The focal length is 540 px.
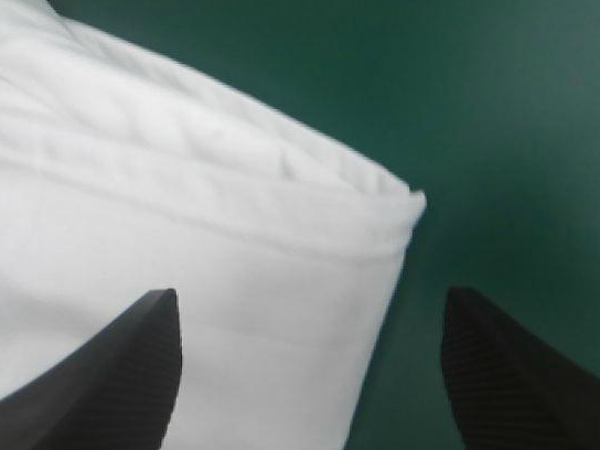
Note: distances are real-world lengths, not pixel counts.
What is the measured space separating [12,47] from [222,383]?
7.11 inches

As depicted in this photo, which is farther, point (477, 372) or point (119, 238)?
point (119, 238)

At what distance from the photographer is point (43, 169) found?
0.256m

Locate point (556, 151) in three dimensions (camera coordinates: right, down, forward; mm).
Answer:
(83, -24, 176)

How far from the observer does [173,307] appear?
11.8 centimetres

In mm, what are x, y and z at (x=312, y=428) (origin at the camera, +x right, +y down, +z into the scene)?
(5, 78, 218)

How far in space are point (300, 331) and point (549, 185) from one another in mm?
105

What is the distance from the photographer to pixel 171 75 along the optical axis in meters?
0.229

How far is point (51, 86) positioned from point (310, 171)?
5.19 inches

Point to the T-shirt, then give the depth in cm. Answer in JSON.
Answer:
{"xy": [160, 255], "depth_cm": 23.8}

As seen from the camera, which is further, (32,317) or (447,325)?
(32,317)

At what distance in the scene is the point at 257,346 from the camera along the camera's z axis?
22.4 cm

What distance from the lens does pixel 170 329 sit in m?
0.115

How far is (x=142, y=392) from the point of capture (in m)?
0.101

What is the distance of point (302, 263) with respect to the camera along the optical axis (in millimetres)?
213

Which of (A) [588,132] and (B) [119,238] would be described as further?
(B) [119,238]

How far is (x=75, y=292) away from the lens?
0.831 ft

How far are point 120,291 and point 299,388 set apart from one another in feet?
0.297
